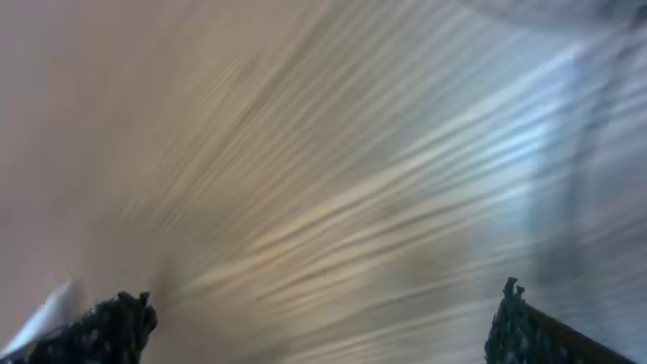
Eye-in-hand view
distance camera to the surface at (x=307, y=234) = 24 cm
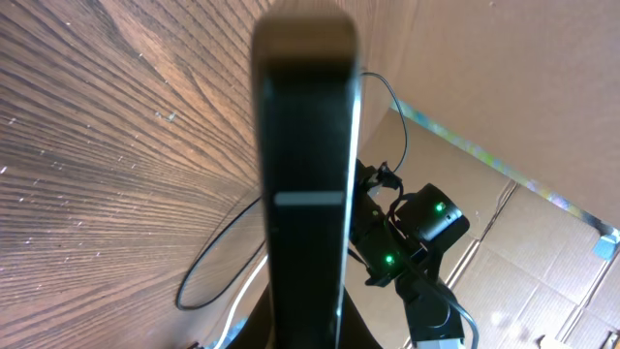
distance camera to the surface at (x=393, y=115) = 104 cm
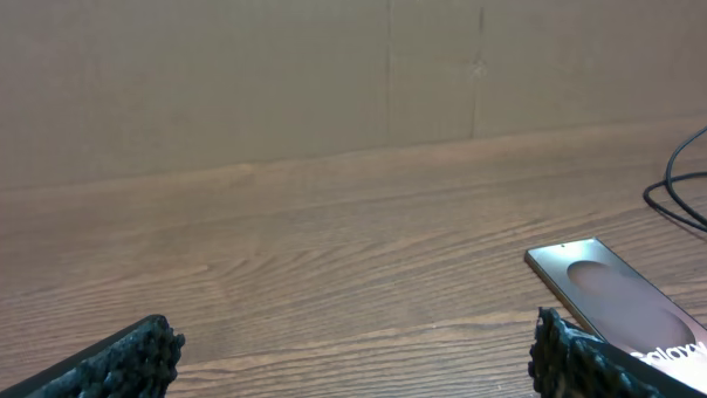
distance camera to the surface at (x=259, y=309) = 34 cm
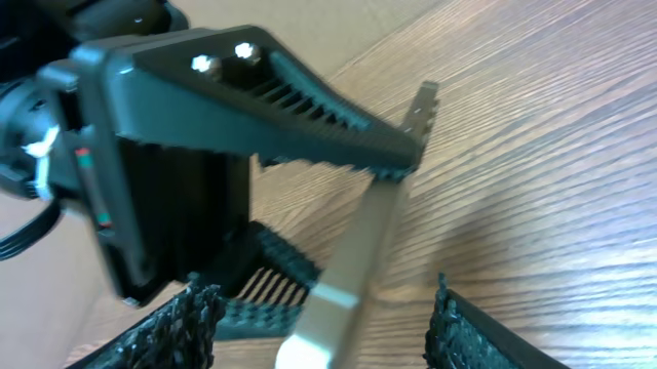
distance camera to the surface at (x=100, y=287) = 73 cm
